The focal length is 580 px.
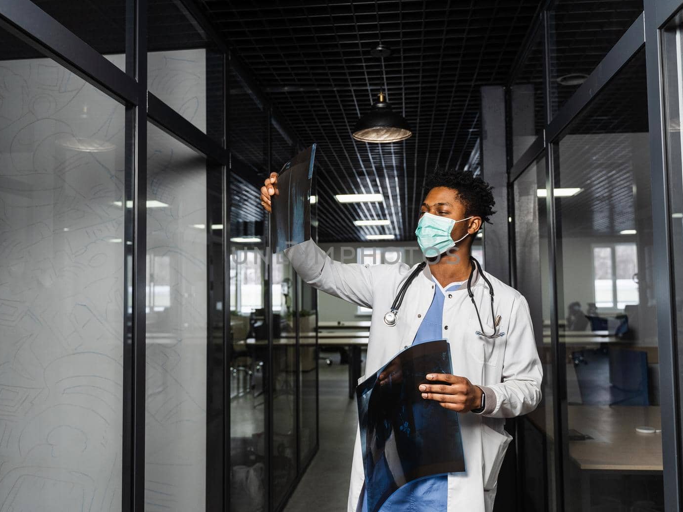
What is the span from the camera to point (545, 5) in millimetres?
2666

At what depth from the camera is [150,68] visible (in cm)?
210

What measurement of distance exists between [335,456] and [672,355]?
4.48 metres

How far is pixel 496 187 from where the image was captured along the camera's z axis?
12.4ft

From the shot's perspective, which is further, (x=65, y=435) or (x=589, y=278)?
(x=589, y=278)

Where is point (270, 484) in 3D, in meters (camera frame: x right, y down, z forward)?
(-0.45, 1.46, 3.75)

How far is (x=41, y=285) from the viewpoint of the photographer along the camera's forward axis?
5.16 ft

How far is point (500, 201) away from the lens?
3.81m

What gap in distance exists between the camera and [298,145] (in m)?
5.23

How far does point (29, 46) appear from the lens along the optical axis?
1.43 m

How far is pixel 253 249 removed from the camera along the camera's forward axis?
11.6ft

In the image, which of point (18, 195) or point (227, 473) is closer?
point (18, 195)

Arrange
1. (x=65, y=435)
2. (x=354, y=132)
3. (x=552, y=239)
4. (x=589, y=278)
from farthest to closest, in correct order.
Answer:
(x=354, y=132), (x=552, y=239), (x=589, y=278), (x=65, y=435)

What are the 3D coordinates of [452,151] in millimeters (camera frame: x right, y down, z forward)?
(1133, -1065, 5919)

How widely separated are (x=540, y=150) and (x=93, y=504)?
2.28 m

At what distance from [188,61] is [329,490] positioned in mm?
3321

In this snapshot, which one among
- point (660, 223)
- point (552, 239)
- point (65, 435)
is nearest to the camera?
point (660, 223)

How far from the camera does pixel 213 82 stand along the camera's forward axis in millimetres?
2892

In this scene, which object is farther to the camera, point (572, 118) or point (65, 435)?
point (572, 118)

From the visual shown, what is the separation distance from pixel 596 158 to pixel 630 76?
45 centimetres

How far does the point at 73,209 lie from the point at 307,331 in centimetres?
389

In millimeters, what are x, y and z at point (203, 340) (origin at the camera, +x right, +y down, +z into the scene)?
(-652, 402, 2771)

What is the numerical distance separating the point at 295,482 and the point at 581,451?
2844mm
